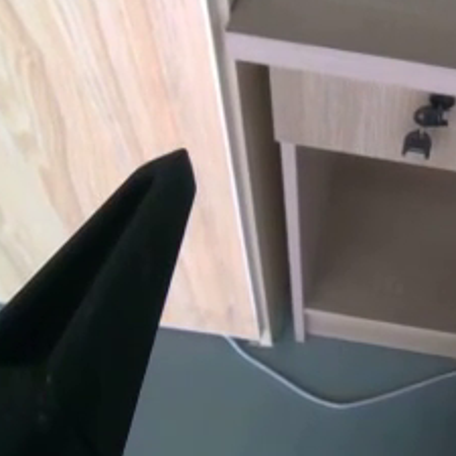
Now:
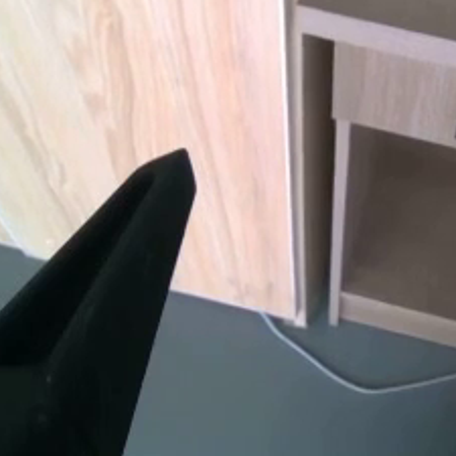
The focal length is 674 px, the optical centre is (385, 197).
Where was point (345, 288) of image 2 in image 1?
[308, 305]
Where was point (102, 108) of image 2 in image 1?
[33, 147]
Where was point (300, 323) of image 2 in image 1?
[266, 342]
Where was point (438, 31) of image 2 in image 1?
[375, 49]
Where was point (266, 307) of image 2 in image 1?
[229, 330]
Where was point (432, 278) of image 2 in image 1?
[397, 287]
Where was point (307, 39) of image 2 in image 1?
[240, 65]
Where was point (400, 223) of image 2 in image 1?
[360, 234]
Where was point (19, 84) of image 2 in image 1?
out of view
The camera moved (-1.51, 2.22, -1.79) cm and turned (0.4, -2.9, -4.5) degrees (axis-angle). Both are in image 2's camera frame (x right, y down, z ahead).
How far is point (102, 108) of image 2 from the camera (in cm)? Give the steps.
Same point in image 1: (33, 147)
Lens distortion: small
Without the rotation = (33, 147) rotated by (-0.4, 2.9, 4.5) degrees = (80, 127)
Parallax in x = 80 - 102 = -22 px
Pixels from centre = 80 - 385 = -305 px
Depth = (focal length * move right - pixels from centre * move ahead) / parallax = (674 * (-1.51) - (-305) * (-1.79)) / (-22) = (-1017.74 - 545.95) / (-22) = -1563.69 / (-22) = 71.1 cm
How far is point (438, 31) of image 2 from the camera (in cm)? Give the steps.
Same point in image 1: (375, 49)
Lens distortion: small
Without the rotation = (375, 49) rotated by (-0.4, 2.9, 4.5) degrees = (421, 55)
Parallax in y = 55 - 31 = 24 px
Pixels from centre = 55 - 197 = -142 px
Depth = (focal length * move down - pixels from centre * move ahead) / parallax = (674 * 2.22 - (-142) * (-1.79)) / 24 = (1496.28 - 254.18) / 24 = 1242.1 / 24 = 51.8 cm
